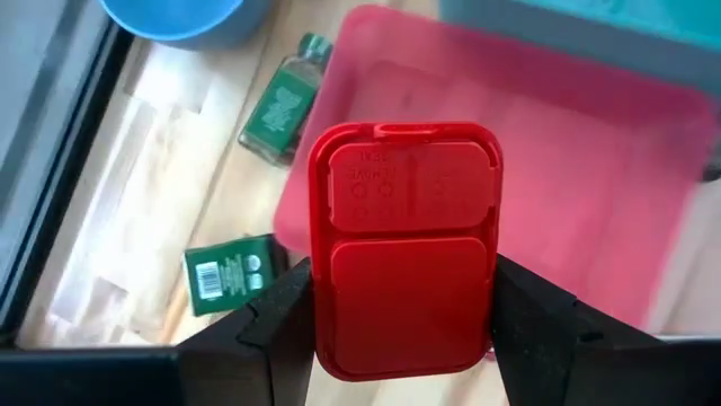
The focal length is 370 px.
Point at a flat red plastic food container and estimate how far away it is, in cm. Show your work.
Position in the image: (407, 248)
Edge pixels: (404, 122), (404, 377)
Apparent size = 377 - 122 = 255 px
Real size ≈ 6.5 cm
Distance = focal length * real size / apparent size = 370 * 6.5 / 255 = 9.4 cm
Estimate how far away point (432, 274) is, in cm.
8.9
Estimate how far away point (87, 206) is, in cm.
36.1
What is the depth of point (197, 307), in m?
0.307
